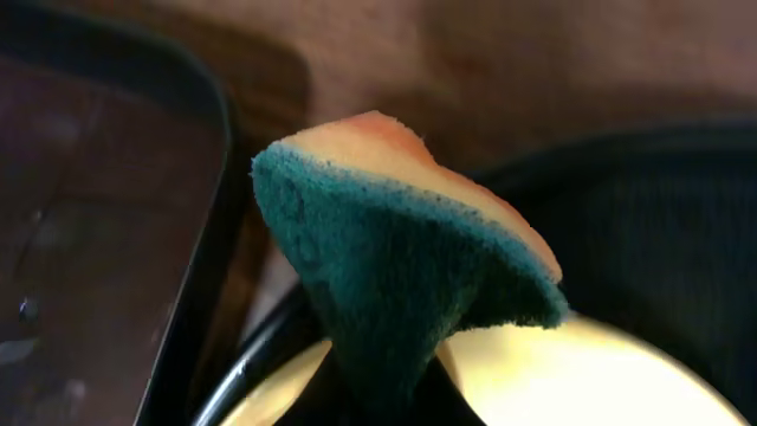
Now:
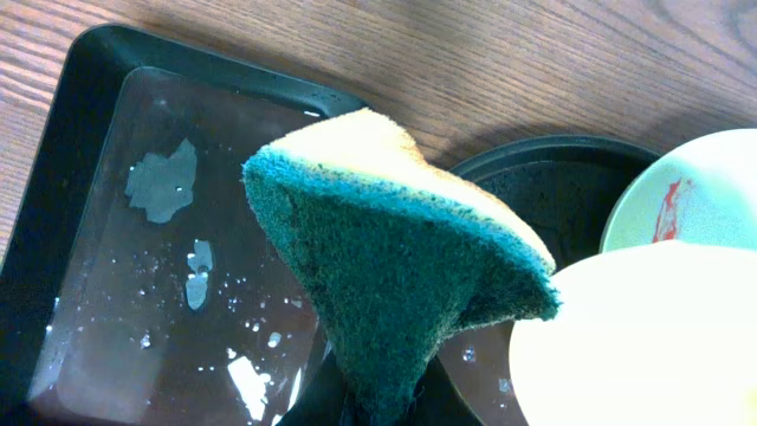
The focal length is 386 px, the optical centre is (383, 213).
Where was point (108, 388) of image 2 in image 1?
out of view
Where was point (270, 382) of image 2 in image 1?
out of view
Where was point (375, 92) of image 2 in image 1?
[276, 47]
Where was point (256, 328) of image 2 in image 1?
out of view
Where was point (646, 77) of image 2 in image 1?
out of view
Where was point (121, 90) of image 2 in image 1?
out of view
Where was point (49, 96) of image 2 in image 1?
out of view
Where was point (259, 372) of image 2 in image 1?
out of view
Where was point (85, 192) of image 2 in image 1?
out of view
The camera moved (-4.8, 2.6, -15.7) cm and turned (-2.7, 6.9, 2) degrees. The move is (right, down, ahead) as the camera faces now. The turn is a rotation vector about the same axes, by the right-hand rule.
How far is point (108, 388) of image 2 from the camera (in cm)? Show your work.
Match in image 1: out of view, so can't triangulate
Depth by eye ≈ 25.3 cm
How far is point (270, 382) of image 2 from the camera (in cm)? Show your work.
Match in image 1: out of view, so can't triangulate
Depth by eye ≈ 26.6 cm
